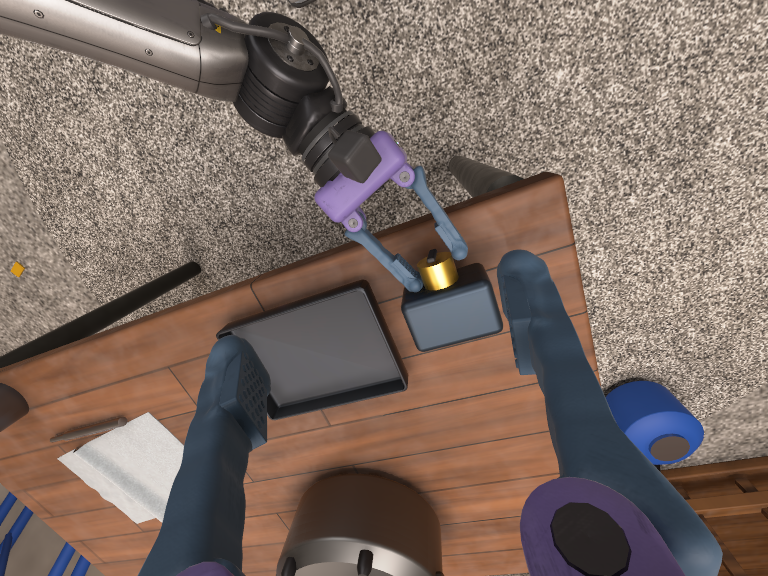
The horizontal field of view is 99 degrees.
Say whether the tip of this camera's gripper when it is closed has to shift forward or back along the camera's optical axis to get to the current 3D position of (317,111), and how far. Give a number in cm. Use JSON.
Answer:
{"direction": "forward", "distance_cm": 12.5}

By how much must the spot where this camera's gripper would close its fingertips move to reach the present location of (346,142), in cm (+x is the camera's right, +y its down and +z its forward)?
(-2.2, -11.0, 8.2)

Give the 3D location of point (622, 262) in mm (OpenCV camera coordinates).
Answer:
(822, -88, 1127)

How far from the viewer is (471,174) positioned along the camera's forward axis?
56.1cm

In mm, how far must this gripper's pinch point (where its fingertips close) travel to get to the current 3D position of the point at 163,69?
240

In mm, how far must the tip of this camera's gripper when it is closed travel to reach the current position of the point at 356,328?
306

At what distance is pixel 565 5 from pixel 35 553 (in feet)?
12.670

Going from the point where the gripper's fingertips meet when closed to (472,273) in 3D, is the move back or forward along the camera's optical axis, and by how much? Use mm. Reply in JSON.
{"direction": "forward", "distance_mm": 187}

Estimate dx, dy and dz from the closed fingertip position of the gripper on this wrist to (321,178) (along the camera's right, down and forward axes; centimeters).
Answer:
(-5.1, -10.9, 14.9)

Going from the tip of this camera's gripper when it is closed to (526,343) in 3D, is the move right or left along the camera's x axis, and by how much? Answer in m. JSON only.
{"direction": "right", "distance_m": 0.045}

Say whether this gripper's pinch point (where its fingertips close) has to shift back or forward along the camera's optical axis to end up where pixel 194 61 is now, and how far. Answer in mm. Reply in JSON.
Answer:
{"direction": "forward", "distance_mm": 91}

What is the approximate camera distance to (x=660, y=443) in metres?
1.130

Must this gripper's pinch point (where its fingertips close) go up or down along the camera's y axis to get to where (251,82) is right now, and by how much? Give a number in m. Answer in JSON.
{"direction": "up", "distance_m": 0.175}

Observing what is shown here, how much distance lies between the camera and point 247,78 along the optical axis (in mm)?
255

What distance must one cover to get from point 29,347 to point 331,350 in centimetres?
82.8

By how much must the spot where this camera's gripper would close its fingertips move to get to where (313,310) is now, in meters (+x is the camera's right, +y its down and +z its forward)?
(-0.090, 0.016, 0.298)

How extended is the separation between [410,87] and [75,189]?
1.318m

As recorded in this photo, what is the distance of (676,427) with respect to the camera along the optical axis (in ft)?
3.642

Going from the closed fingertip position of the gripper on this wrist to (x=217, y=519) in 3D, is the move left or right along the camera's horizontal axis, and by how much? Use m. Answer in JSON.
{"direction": "left", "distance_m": 0.034}

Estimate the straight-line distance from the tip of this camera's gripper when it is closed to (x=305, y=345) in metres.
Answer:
0.346
